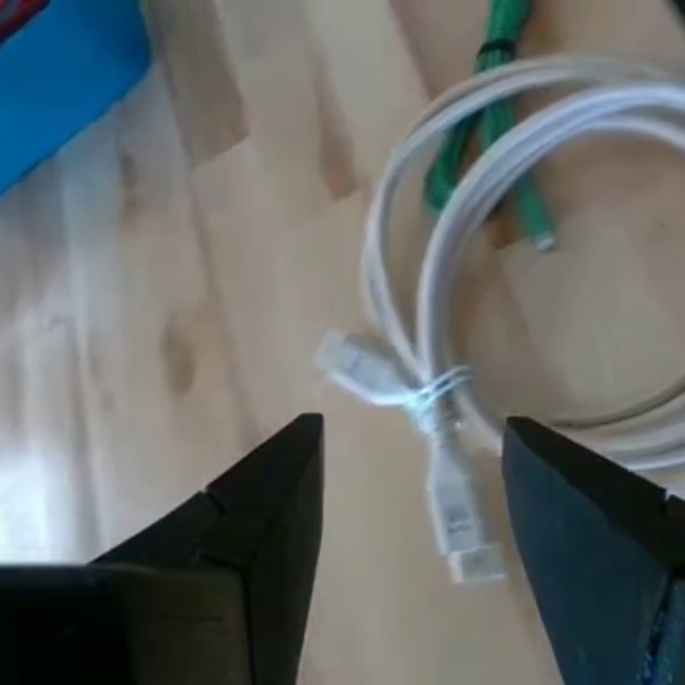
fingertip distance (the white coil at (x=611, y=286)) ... 6 in
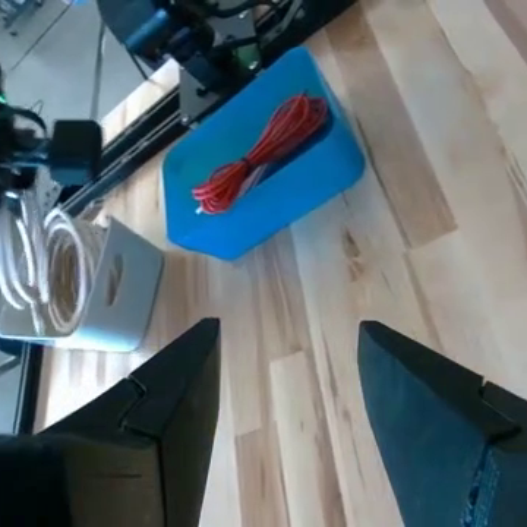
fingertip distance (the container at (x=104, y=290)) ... 16 in
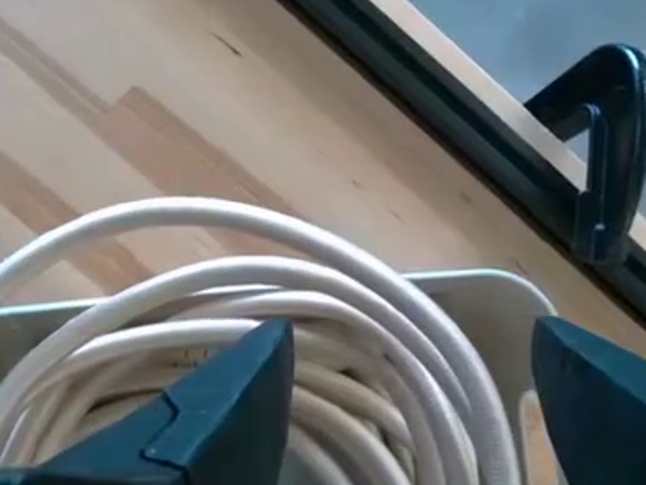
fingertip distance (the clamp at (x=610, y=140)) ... 7 in
